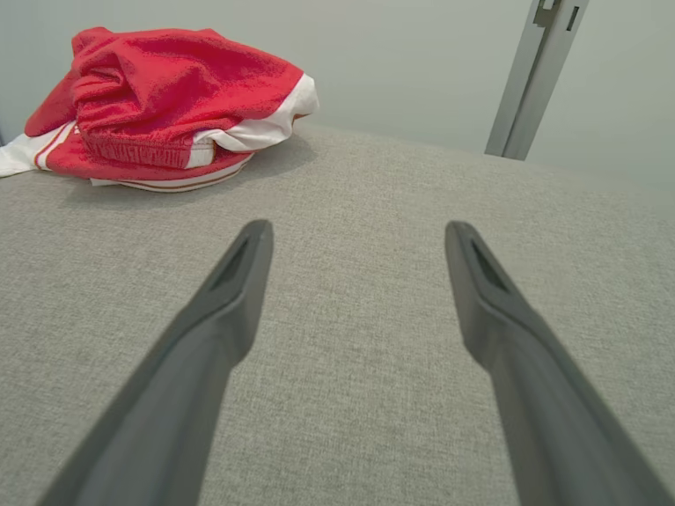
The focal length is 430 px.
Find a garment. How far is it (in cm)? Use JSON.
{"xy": [172, 101], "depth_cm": 29.3}
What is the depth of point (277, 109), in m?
0.33
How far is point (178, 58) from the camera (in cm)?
29.9
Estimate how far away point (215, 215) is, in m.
0.30
